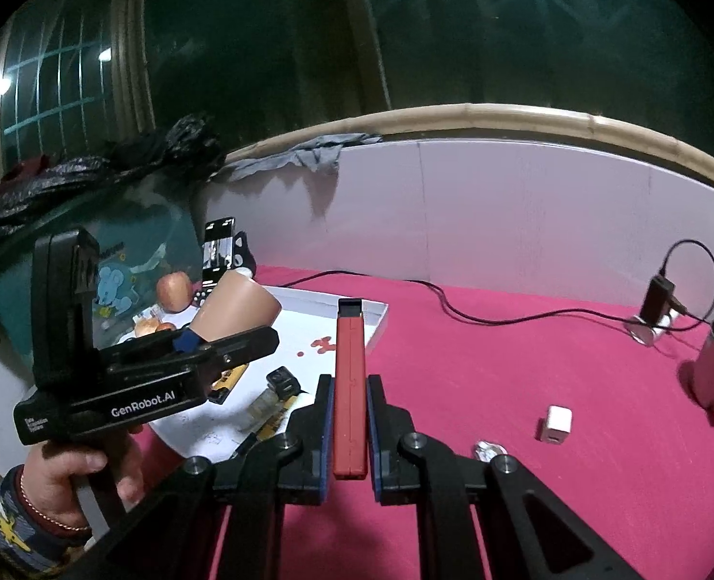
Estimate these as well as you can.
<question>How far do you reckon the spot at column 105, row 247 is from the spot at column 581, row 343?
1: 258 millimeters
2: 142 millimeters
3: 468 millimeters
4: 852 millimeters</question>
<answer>4</answer>
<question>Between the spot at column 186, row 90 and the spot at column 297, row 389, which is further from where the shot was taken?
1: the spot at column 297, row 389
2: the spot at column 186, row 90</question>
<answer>2</answer>
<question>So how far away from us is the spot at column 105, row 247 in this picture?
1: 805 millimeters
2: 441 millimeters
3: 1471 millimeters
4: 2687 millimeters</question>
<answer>2</answer>
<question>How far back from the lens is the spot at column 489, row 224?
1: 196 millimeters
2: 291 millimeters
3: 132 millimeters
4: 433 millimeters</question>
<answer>4</answer>
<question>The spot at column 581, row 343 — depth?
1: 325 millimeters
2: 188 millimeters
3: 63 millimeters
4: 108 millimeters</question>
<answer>1</answer>
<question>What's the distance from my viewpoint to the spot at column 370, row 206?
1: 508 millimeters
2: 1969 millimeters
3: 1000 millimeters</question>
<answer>1</answer>
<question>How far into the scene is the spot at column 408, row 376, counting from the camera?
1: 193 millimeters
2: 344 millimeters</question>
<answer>2</answer>
